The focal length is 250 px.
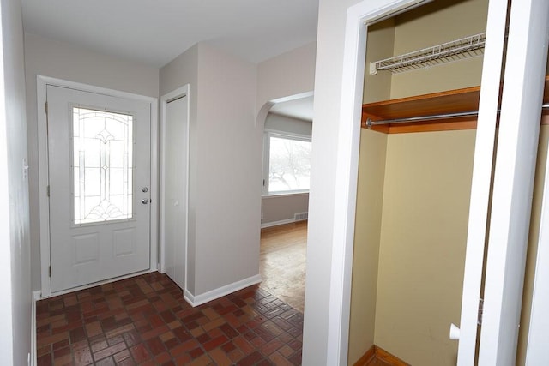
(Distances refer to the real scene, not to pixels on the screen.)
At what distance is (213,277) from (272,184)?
11.3 feet

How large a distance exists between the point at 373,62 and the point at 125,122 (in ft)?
8.96

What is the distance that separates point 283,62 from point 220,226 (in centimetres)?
183

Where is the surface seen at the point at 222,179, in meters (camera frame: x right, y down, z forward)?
(-0.55, -0.04, 2.67)

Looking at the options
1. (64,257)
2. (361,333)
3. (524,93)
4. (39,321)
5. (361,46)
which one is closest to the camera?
(524,93)

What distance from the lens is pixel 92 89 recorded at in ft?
8.84

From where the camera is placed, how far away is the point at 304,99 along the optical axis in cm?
421

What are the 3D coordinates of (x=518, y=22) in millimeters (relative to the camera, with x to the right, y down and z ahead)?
(470, -309, 485)

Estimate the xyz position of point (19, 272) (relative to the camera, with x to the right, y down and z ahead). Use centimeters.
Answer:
(-107, 37, 105)

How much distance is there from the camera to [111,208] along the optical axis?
2.91 metres

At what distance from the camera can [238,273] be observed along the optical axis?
9.55 feet

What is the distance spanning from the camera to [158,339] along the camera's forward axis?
6.70 feet

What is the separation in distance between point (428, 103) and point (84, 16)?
8.61ft

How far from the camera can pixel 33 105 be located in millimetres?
2418

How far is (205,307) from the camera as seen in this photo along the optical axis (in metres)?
2.52

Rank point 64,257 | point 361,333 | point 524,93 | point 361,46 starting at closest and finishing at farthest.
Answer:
1. point 524,93
2. point 361,46
3. point 361,333
4. point 64,257

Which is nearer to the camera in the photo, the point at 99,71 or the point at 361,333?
the point at 361,333

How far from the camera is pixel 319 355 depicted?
1.45 m

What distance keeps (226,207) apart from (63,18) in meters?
2.13

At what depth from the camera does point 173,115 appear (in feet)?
9.55

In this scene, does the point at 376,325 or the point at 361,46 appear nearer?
the point at 361,46

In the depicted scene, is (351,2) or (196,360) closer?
(351,2)

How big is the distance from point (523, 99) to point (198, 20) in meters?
2.21
